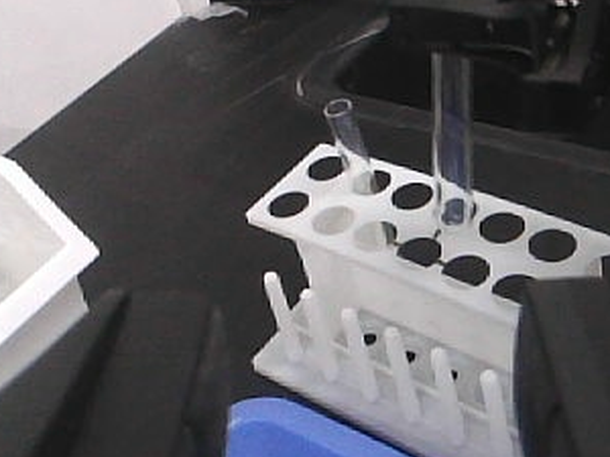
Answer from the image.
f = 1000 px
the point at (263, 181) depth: 29 inches
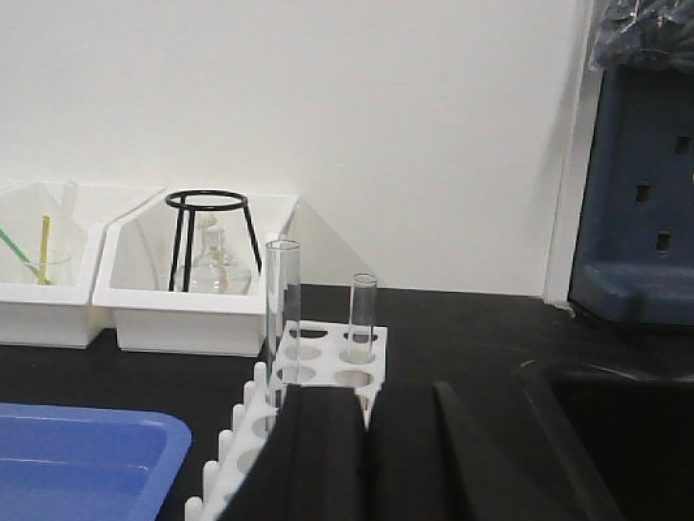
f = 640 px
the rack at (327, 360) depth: 15 inches
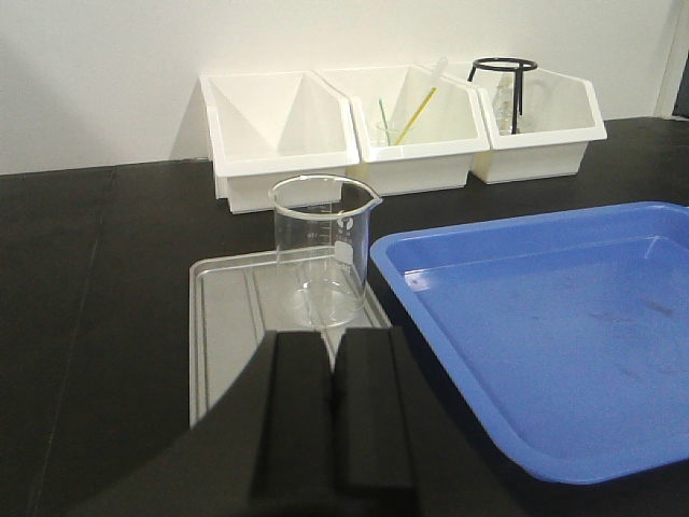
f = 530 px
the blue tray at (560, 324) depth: 16 inches
